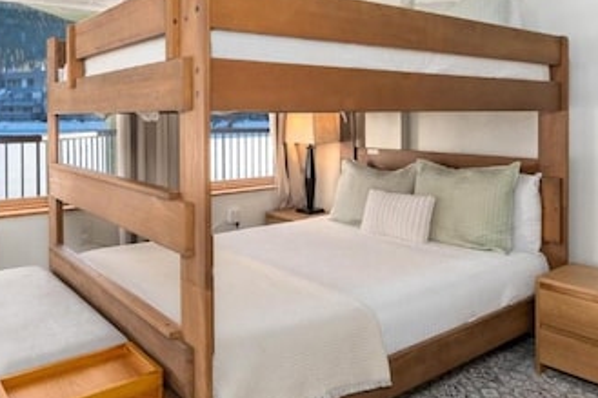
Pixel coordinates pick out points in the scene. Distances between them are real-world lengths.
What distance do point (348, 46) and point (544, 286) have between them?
5.06 feet

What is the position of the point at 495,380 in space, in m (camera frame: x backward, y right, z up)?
(-2.66, 0.88, -0.81)

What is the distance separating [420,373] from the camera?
232 cm

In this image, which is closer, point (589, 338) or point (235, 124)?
point (589, 338)

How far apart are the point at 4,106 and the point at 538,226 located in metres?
3.17

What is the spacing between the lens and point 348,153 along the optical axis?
411cm

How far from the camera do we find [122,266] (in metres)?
2.40

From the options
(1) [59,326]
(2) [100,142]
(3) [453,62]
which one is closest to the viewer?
(1) [59,326]

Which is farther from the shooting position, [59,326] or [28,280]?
[28,280]

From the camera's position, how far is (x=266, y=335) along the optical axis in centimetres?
180

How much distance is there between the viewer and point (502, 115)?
325cm

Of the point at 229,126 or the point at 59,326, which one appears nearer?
the point at 59,326

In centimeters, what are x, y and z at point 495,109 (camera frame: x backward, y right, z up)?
(-255, 91, 42)

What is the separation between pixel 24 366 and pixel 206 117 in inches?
37.1

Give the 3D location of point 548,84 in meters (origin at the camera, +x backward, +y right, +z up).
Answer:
(-2.80, 1.26, 0.60)

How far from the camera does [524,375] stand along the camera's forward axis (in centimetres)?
271

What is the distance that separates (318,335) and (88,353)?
0.75 metres

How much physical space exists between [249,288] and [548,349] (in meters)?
1.44

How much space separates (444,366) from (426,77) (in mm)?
1211

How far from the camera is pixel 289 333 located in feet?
6.08

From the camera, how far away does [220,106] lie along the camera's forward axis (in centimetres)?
154

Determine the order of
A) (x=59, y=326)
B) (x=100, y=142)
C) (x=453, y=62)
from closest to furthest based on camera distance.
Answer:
(x=59, y=326) → (x=453, y=62) → (x=100, y=142)

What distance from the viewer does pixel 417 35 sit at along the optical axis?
2.09 m
